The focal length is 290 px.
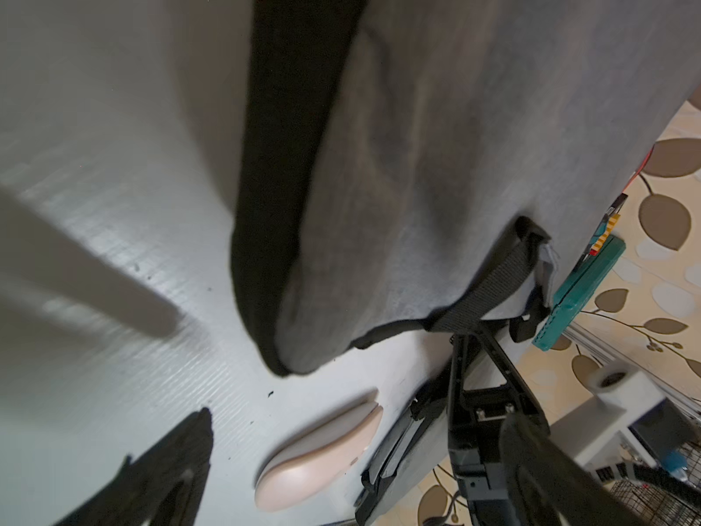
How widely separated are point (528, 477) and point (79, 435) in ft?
0.451

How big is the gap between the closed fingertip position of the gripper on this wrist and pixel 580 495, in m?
0.058

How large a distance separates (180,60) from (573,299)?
0.686 m

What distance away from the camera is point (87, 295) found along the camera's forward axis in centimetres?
7.7

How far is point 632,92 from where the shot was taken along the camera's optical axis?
14.1 centimetres

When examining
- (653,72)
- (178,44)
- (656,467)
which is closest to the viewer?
(178,44)

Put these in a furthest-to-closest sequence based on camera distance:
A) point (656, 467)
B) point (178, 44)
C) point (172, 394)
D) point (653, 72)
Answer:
1. point (656, 467)
2. point (653, 72)
3. point (172, 394)
4. point (178, 44)

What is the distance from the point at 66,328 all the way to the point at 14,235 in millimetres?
27

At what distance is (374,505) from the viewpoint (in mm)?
413

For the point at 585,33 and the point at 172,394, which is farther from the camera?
the point at 172,394

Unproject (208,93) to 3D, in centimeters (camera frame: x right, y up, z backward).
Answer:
(-3.3, 3.7, -7.0)

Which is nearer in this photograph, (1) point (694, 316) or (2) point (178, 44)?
(2) point (178, 44)

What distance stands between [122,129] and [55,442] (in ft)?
0.309

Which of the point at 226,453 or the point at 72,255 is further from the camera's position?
the point at 226,453

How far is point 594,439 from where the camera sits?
192 millimetres

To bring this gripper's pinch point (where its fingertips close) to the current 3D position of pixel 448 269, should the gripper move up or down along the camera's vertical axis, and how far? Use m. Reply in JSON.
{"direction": "up", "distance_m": 0.047}

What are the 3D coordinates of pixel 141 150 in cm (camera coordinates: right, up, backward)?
(-4.8, 2.4, -6.8)

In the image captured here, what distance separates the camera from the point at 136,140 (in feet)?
0.219

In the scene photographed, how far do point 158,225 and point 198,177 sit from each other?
1.6cm

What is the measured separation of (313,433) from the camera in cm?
20.3

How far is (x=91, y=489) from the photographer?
112 mm

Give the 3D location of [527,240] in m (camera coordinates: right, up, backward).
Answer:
(0.084, 0.010, -0.137)

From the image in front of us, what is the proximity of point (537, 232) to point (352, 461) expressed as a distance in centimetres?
19.7

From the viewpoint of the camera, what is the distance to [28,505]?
9.9 centimetres

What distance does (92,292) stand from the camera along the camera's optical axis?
0.078m

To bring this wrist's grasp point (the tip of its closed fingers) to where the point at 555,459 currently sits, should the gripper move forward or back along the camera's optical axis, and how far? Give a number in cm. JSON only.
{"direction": "back", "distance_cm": 2.4}

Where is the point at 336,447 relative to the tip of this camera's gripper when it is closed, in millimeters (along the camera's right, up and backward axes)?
(-12, -68, -106)
